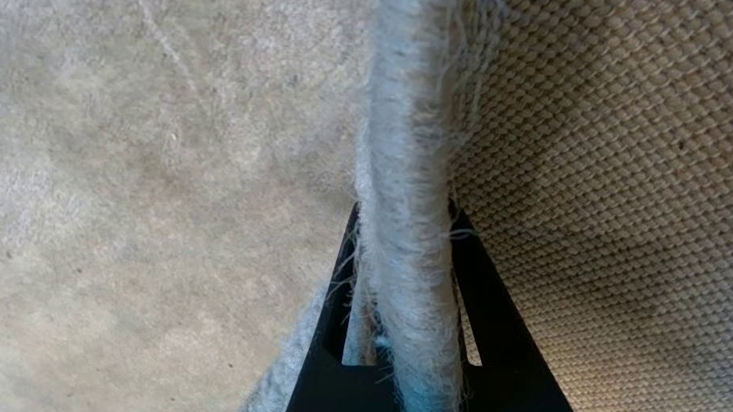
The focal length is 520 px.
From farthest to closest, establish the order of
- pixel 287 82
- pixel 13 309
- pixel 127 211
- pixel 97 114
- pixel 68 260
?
pixel 13 309 → pixel 68 260 → pixel 127 211 → pixel 97 114 → pixel 287 82

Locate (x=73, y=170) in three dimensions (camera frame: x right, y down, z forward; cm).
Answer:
(-17.3, -2.1, 30.9)

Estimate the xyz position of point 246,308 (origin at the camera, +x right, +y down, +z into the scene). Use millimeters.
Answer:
(-81, 71, 353)

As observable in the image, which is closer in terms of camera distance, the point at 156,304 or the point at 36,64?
the point at 36,64

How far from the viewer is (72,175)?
1.024 ft

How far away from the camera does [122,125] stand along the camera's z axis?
0.278m

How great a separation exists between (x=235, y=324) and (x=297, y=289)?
73mm

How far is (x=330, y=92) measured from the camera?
237 millimetres

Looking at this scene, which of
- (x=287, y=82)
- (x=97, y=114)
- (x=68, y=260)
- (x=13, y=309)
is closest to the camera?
(x=287, y=82)

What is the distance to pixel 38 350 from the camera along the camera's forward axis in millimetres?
475

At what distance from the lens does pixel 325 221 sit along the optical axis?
28.6 cm

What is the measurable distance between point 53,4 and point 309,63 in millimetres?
124

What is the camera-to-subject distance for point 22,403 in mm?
573

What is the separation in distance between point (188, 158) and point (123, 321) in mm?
193

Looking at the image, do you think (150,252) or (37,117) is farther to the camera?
(150,252)

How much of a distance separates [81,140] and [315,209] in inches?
5.45

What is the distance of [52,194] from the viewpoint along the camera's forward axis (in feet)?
1.079

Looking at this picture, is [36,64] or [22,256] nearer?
[36,64]

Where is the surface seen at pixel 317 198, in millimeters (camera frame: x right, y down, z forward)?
(-25, -4, 276)

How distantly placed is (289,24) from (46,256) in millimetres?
274

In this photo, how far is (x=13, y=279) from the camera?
1.334 ft

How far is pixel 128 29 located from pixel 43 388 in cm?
45.8

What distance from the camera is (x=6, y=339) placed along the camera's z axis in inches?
18.87
